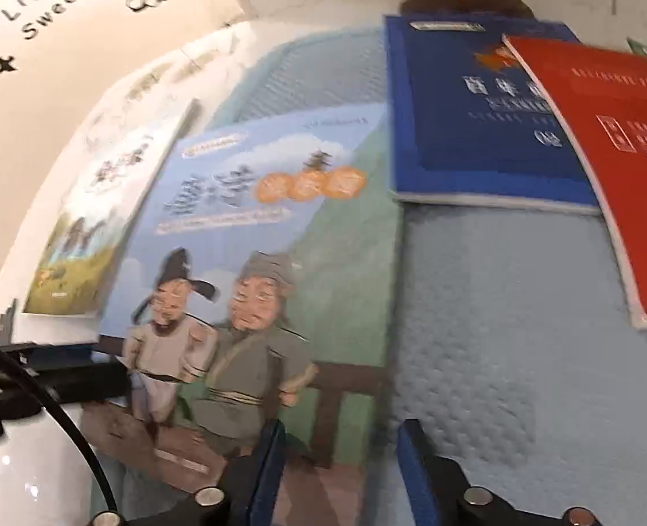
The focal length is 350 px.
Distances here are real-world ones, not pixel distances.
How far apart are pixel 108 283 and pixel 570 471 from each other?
27.6 cm

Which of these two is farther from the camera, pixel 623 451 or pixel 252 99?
pixel 252 99

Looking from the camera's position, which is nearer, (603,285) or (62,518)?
(603,285)

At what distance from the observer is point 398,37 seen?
231mm

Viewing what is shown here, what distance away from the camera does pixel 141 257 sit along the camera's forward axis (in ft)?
0.664

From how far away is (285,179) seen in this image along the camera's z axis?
18.6cm

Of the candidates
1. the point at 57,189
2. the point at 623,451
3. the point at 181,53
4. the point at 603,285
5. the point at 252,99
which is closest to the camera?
the point at 623,451

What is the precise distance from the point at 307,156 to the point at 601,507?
0.211 meters

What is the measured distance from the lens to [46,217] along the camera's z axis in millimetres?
350

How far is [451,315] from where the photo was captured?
12.7cm

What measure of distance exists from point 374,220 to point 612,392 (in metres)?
0.122

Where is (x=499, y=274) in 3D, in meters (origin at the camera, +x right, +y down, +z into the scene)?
(0.069, 0.002, 0.129)

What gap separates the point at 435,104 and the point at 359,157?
0.185 ft

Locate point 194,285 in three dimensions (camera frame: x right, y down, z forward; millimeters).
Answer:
(-65, 9, 173)

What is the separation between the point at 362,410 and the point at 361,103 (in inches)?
6.79

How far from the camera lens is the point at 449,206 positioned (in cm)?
15.1

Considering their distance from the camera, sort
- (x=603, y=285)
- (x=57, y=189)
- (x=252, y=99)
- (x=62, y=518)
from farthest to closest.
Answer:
(x=57, y=189) → (x=252, y=99) → (x=62, y=518) → (x=603, y=285)

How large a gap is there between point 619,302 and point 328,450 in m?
0.132

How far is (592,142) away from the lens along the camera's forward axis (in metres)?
0.136

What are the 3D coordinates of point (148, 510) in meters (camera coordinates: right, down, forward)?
(-0.087, 0.112, 0.124)

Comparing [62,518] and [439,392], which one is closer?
[439,392]

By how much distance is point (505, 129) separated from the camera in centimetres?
15.9

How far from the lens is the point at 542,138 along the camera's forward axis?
0.492ft
